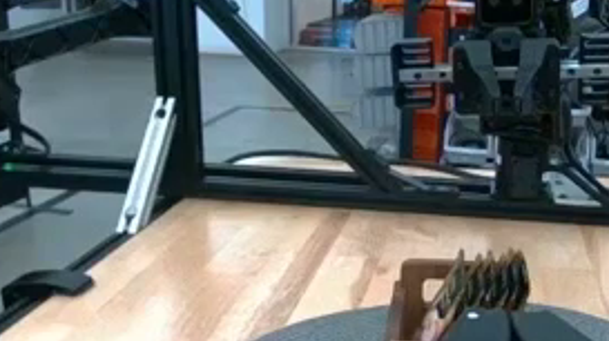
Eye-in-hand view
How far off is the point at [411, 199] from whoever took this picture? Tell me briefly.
Somewhere near 73.9 cm.
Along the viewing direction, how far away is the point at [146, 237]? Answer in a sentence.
The point at [146, 237] sits about 68.3 cm away.
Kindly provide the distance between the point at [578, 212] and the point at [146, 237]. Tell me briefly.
Close to 41.3 cm.
